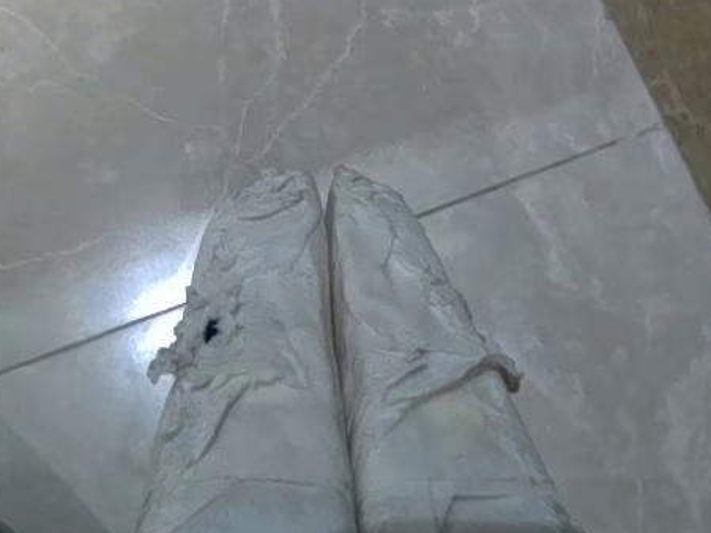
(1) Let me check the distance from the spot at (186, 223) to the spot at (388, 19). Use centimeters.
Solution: 20.5 centimeters
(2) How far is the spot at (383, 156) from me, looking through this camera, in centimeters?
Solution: 71.1 centimeters
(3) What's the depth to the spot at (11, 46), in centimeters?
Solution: 70.2 centimeters
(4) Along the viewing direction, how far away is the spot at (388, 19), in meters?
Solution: 0.732 meters
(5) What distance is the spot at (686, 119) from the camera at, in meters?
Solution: 0.718 meters
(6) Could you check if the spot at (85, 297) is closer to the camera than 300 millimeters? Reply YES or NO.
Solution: NO
